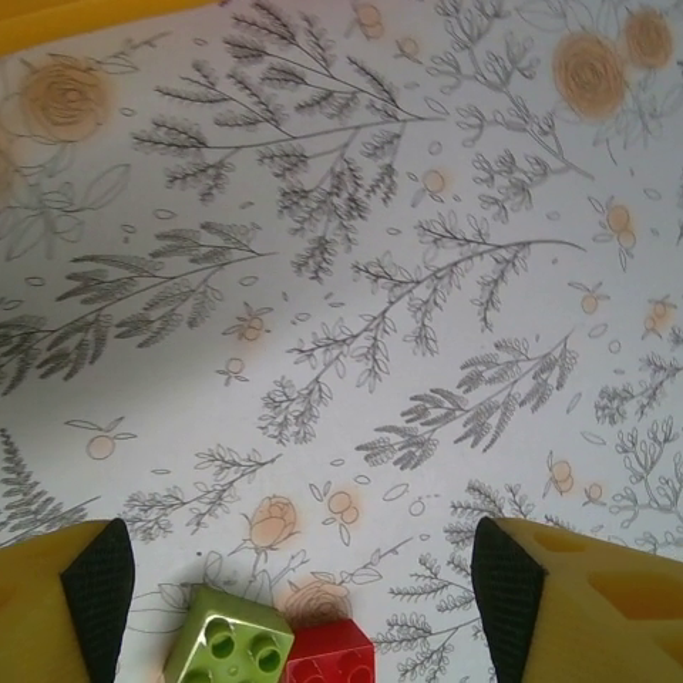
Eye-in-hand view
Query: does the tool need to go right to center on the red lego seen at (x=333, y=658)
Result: Yep
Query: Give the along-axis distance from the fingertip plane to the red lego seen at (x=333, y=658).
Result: 5.1cm
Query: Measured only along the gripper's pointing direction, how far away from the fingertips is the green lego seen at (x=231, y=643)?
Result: 4.4cm
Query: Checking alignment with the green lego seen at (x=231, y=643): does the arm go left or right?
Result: Left
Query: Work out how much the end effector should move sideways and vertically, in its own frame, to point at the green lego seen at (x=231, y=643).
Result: Left 2.1cm, down 8.7cm
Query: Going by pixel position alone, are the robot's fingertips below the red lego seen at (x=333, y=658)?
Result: Nope
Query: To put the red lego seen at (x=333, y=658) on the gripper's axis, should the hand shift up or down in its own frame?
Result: Down
